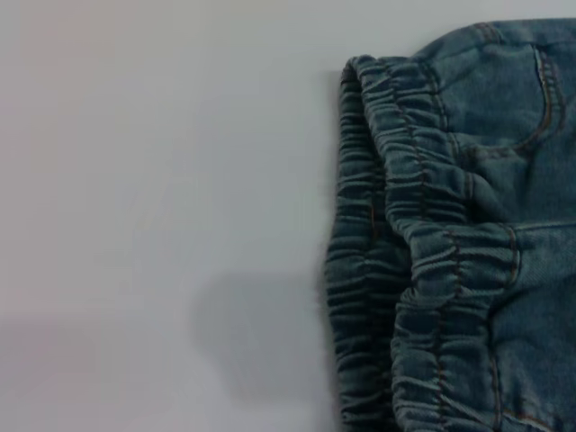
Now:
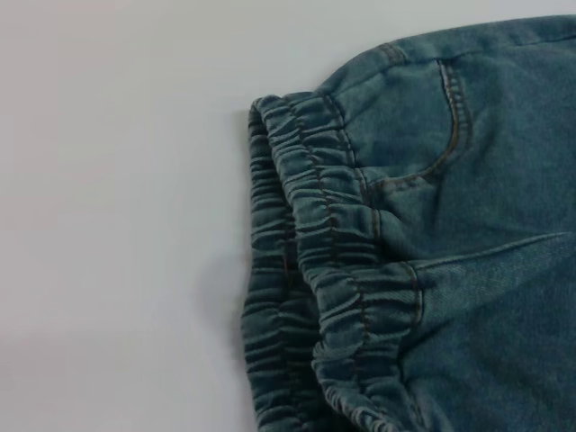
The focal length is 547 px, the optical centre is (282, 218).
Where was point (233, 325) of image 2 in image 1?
[316, 267]
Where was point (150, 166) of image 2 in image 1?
[241, 109]
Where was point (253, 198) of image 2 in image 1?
[341, 150]
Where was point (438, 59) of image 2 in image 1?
[533, 44]
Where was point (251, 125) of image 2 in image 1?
[344, 82]
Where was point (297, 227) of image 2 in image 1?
[388, 177]
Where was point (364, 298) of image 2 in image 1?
[460, 251]
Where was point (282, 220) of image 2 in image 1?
[370, 173]
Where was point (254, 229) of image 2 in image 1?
[341, 178]
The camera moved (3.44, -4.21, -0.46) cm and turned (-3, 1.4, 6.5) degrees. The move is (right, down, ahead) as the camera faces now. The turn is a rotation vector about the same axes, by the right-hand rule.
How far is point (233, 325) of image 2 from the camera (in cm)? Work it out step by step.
Same point in image 1: (316, 267)
Lens distortion: small
With the camera's turn undone = (316, 267) rotated by (3, -1.4, -6.5) degrees = (306, 235)
Shift in y = 235 - 325 = -90 px
Pixels from centre = 235 - 218 = 17 px
Depth = (focal length * move down - pixels from centre * move ahead) / shift = (547 * (-4.21) - 17 * (-0.46)) / (-90) = (-2302.87 - (-7.82)) / (-90) = -2295.05 / (-90) = 25.5 cm
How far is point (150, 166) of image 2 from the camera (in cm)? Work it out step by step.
Same point in image 1: (241, 109)
Lens distortion: small
With the camera's turn undone = (241, 109) rotated by (3, -1.4, -6.5) degrees = (213, 85)
Shift in y = 85 - 166 = -81 px
Pixels from centre = 85 - 218 = -133 px
Depth = (focal length * move down - pixels from centre * move ahead) / shift = (547 * (-4.21) - (-133) * (-0.46)) / (-81) = (-2302.87 - 61.18) / (-81) = -2364.05 / (-81) = 29.2 cm
